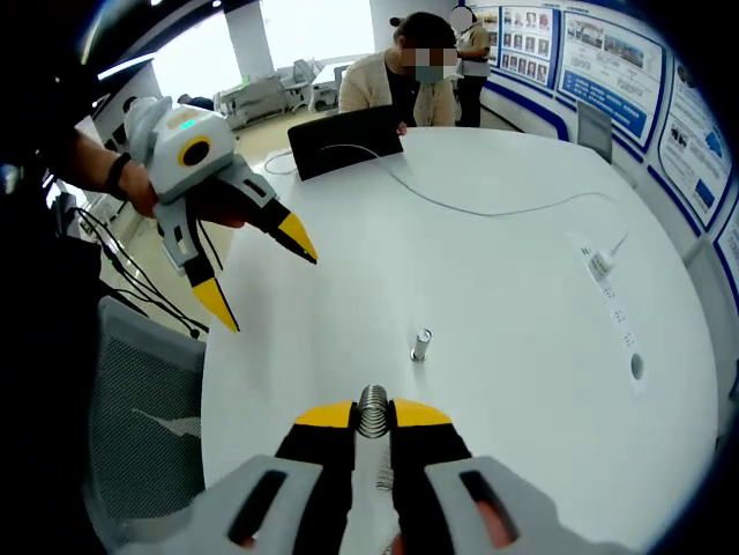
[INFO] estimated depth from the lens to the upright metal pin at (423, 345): 197 mm.
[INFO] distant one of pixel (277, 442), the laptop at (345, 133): The laptop at (345, 133).
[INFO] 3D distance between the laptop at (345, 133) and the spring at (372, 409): 461 mm.
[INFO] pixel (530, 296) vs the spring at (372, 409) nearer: The spring at (372, 409).
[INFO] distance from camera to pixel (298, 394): 226 mm.
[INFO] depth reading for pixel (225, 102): 2619 mm.
